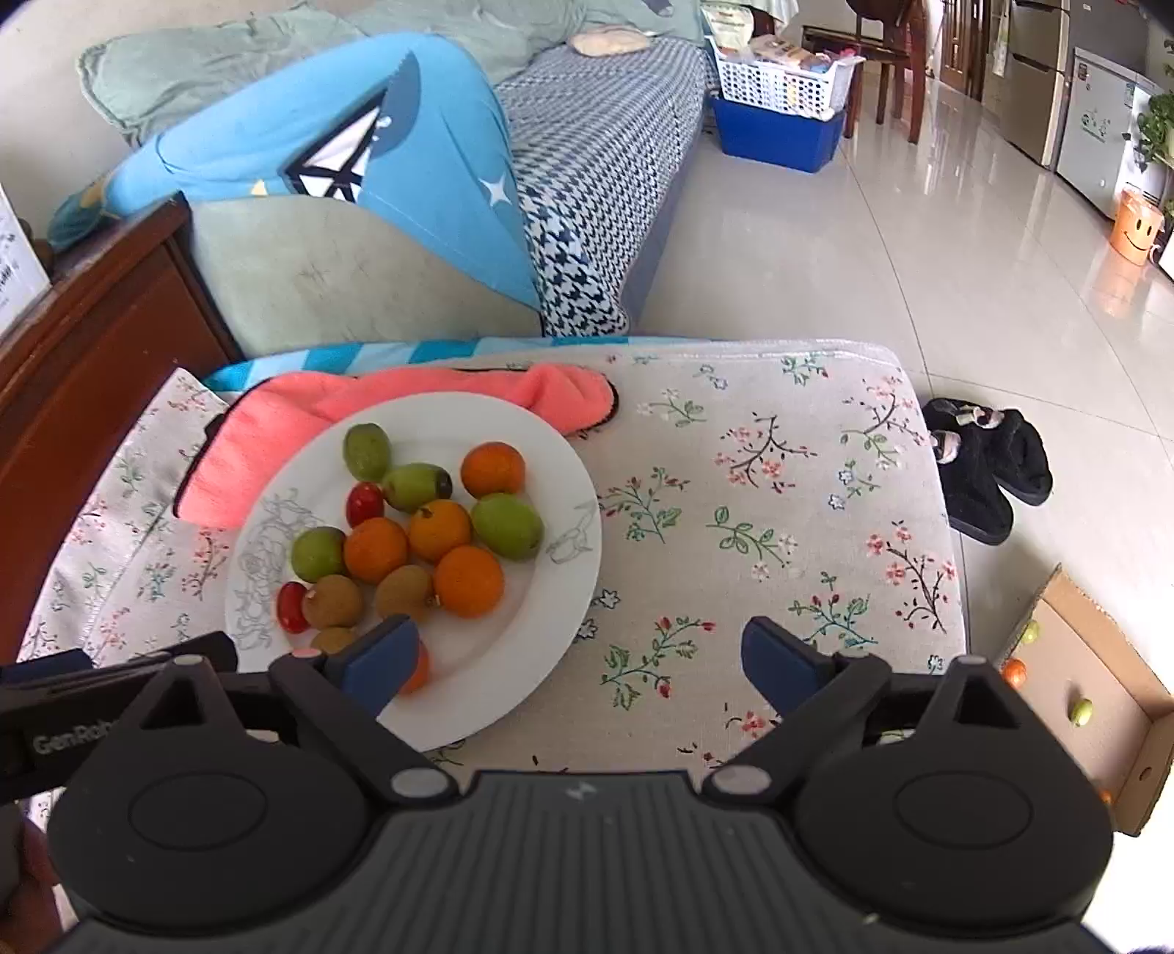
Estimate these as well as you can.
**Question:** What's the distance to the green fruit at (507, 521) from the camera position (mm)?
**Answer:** 241 millimetres.

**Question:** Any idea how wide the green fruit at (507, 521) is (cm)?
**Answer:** 3.5 centimetres.

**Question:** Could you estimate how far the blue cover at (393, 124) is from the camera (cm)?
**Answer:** 27.3 centimetres.

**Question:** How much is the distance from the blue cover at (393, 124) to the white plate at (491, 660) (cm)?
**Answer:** 31.8 centimetres.

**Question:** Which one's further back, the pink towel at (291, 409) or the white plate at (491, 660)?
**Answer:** The pink towel.

